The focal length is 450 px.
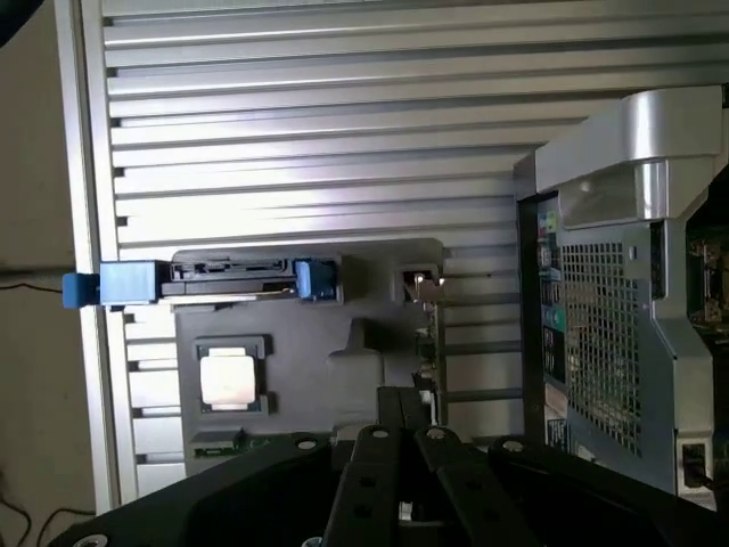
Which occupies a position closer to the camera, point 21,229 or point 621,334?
point 621,334

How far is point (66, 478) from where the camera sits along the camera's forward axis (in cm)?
131.5

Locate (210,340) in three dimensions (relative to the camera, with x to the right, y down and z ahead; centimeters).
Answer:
(-12.1, 4.9, 35.2)

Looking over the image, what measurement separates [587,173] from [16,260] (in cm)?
157.8

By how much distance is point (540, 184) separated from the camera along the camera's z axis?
11.78 inches

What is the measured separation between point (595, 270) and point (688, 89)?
0.104m

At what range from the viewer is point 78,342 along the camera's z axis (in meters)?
1.299

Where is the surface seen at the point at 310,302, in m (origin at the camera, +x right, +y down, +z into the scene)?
(-0.042, 0.019, 0.355)

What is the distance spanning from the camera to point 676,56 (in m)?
0.353

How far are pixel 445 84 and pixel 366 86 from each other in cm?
6.4

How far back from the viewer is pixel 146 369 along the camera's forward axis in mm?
371

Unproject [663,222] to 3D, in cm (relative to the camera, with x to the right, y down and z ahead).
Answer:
(14.2, -2.6, 21.1)

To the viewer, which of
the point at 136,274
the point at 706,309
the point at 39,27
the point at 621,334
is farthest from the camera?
the point at 39,27

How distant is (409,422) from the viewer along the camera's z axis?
121 mm

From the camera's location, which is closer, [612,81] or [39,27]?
[612,81]

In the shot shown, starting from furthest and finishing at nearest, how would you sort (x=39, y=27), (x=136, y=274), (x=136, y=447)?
(x=39, y=27)
(x=136, y=447)
(x=136, y=274)

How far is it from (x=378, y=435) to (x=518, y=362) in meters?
0.287

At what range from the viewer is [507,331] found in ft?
1.201

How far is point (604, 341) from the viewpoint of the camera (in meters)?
0.256

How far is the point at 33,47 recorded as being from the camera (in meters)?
1.295

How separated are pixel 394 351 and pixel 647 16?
0.334 metres

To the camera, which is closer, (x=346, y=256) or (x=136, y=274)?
(x=136, y=274)

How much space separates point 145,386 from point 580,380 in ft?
1.091
